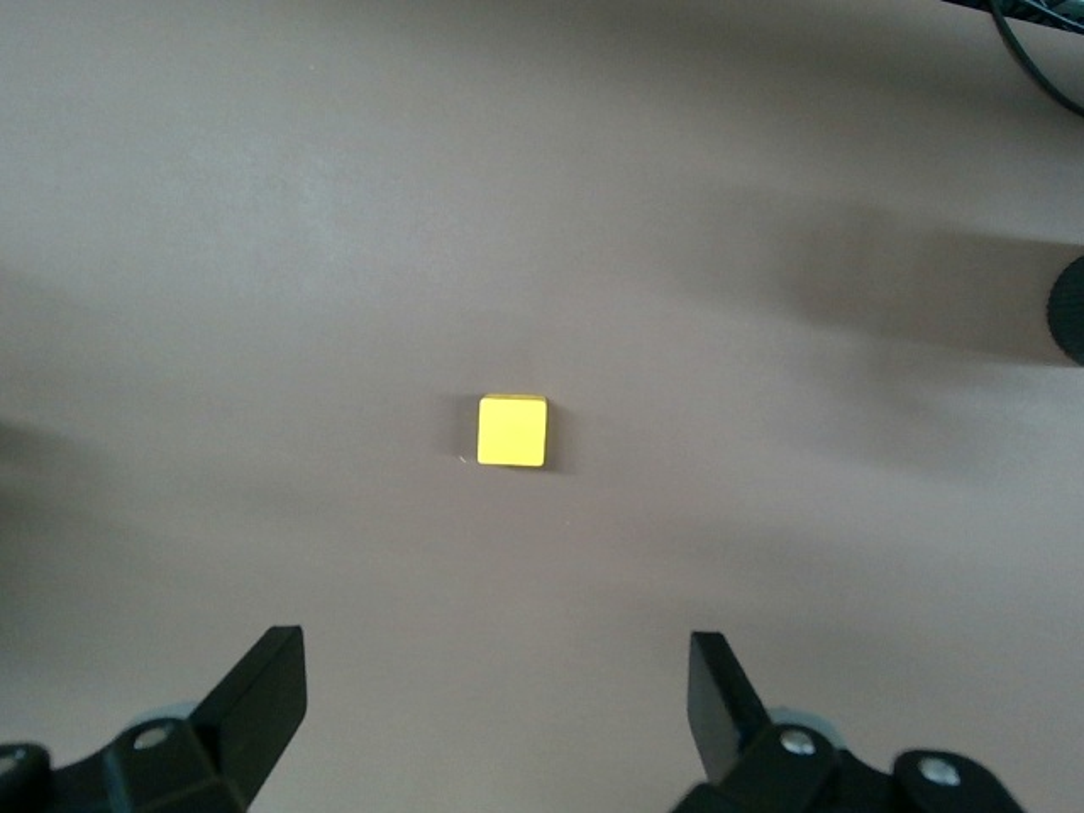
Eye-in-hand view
1. how wide the yellow block is in cm?
approximately 5.0 cm
